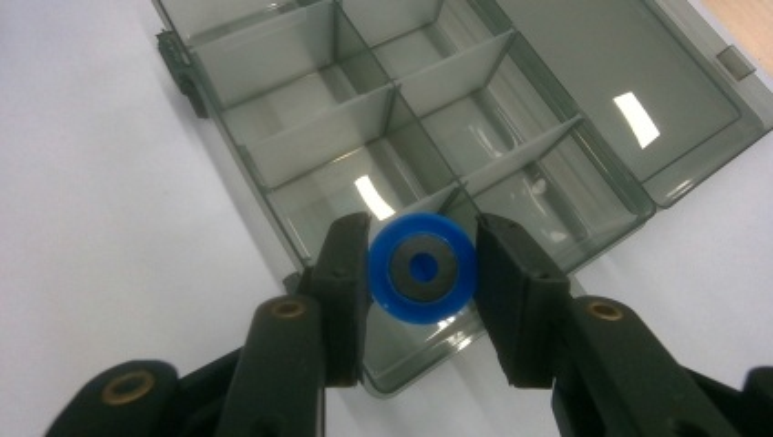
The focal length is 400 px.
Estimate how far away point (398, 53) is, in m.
0.211
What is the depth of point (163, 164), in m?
0.179
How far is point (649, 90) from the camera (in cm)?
22.1
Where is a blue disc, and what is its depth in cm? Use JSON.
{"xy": [422, 228], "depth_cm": 8.9}
